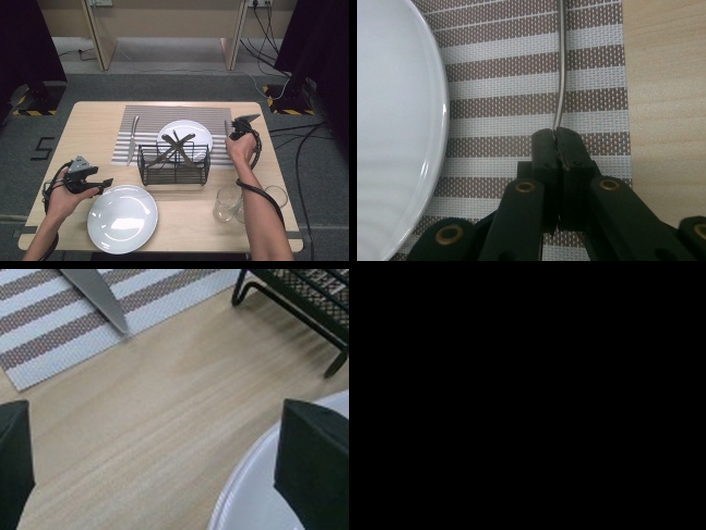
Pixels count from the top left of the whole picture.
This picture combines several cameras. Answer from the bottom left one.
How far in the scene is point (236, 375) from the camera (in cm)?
20.1

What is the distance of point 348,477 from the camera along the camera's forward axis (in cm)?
7.8

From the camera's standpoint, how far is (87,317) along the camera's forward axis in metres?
0.208

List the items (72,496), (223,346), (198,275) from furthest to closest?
1. (198,275)
2. (223,346)
3. (72,496)

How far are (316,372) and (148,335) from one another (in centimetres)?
8.7

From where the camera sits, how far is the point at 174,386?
7.56 inches

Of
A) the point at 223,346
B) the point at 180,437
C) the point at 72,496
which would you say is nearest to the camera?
the point at 72,496

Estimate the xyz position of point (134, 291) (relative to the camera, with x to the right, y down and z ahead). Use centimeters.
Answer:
(-2.3, -6.1, 22.3)

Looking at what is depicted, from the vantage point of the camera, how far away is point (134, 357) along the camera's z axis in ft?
0.651

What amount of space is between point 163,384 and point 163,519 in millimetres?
65

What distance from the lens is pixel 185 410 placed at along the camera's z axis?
18.6cm

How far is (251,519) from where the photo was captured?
0.145 meters

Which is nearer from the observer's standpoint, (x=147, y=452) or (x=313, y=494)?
(x=313, y=494)

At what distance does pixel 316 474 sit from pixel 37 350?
14.9 cm

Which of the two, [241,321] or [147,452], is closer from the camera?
[147,452]

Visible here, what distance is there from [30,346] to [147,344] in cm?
5.9

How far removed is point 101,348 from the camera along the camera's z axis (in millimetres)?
198

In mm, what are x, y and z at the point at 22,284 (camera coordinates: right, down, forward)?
(-86, -65, 216)

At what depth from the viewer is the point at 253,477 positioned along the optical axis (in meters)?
0.149

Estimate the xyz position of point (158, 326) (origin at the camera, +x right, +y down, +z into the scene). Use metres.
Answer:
(-0.009, -0.039, 0.211)

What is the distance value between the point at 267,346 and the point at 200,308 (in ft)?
0.138

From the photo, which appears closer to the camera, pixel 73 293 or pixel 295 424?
pixel 295 424
